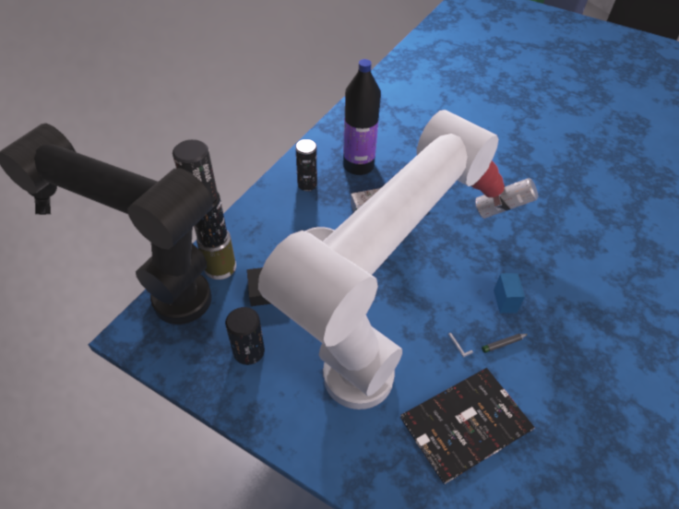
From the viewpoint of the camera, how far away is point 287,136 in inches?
114.12

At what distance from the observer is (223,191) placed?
8.616 ft

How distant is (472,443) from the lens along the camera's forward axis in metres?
1.025

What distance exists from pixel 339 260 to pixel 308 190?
0.772 m

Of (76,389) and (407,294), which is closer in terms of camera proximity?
(407,294)

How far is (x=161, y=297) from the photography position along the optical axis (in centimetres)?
112.8

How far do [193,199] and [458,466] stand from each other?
669 millimetres

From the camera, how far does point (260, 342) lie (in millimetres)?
1097

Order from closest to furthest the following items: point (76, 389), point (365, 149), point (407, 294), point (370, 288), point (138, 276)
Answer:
point (370, 288), point (138, 276), point (407, 294), point (365, 149), point (76, 389)

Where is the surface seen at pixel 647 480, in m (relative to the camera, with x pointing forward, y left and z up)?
(0.999, -0.558, -0.411)

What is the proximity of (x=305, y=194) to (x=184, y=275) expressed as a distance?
1.497 ft

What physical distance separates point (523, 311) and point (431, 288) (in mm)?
209

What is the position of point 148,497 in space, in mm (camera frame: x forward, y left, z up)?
(1740, 605, -772)

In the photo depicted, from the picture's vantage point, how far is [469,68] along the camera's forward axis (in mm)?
1846

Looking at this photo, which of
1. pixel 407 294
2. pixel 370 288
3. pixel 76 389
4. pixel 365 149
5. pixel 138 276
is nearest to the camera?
pixel 370 288

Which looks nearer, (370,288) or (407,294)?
(370,288)

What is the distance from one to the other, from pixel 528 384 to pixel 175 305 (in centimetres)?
75.1

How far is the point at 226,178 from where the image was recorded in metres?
2.683

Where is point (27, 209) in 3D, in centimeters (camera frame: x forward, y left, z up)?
(252.4, 143.2, 20.5)

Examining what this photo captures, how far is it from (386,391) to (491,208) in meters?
0.506

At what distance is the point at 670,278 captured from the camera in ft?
4.255

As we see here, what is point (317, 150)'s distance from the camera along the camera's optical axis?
1564 millimetres

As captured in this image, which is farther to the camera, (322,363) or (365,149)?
(365,149)
